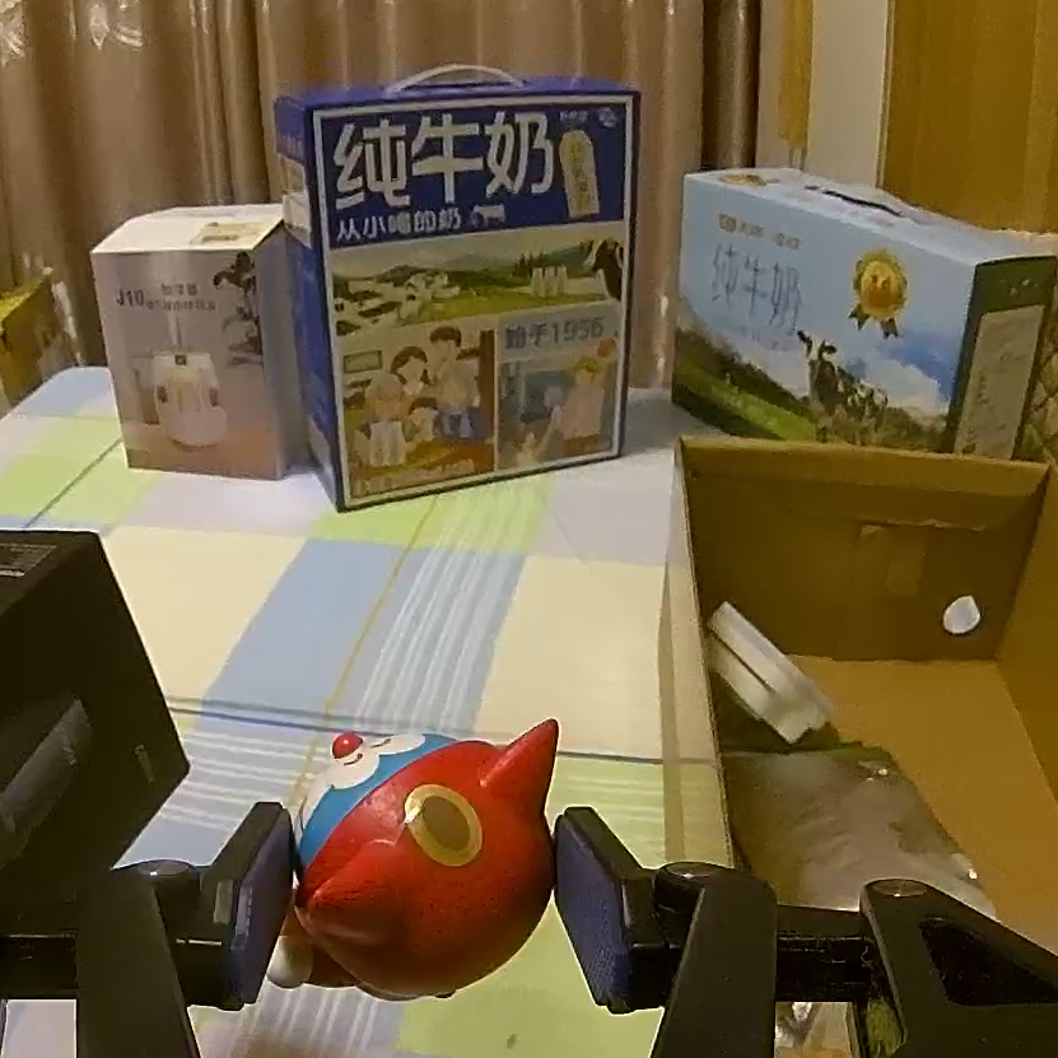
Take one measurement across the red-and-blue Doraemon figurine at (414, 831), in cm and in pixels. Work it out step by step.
Physical size ≈ 3.9 cm
Endpoints: (408, 997), (418, 734)
Size in pixels = √((418 - 408)² + (997 - 734)²) = 263 px
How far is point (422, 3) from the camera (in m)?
1.373
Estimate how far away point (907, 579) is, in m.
0.466
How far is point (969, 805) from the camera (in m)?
0.406
